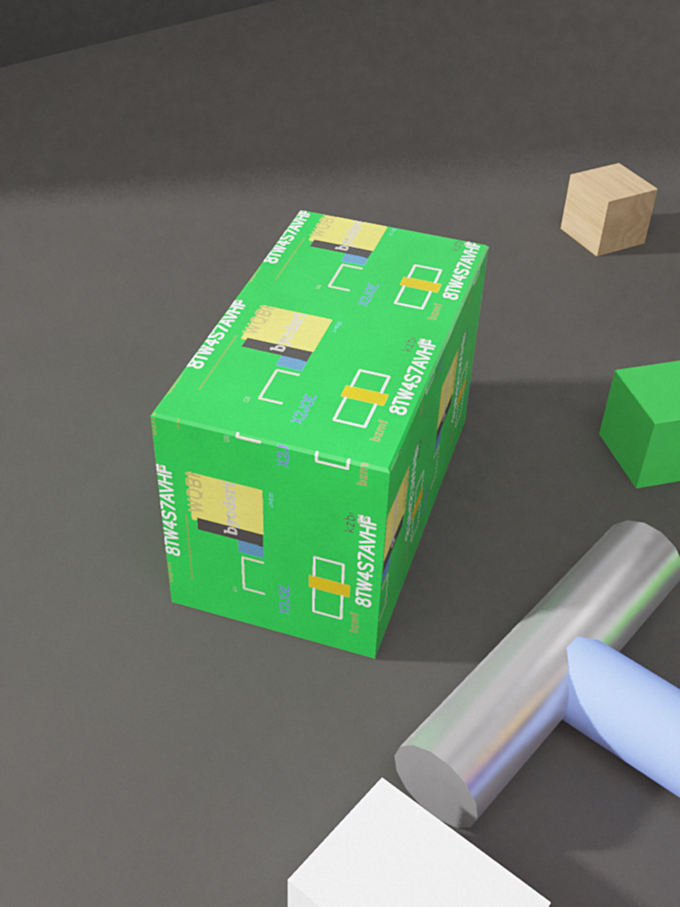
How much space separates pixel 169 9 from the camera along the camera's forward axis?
0.702 meters

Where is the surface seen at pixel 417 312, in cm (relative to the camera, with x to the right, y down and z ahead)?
(2.4, -4.3, 32.9)

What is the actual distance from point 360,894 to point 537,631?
0.091 m

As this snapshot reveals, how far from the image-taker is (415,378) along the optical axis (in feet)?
0.999

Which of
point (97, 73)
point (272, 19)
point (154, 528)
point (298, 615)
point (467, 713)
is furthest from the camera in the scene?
point (272, 19)

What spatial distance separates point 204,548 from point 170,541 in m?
0.011

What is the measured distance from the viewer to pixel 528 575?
0.354m

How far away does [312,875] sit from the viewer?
0.819 feet

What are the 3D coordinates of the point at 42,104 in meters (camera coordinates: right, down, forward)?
(-0.169, -0.198, 0.613)

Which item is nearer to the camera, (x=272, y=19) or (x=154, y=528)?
(x=154, y=528)

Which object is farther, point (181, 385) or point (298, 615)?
point (298, 615)

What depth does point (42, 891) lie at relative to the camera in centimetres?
27.0

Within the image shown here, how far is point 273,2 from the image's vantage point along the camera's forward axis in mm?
748

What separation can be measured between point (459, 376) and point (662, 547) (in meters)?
0.087

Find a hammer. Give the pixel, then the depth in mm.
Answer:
(558, 684), 294 mm

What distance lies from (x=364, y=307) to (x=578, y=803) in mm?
155

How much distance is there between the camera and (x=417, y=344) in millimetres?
317

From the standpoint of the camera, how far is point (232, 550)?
31.5cm
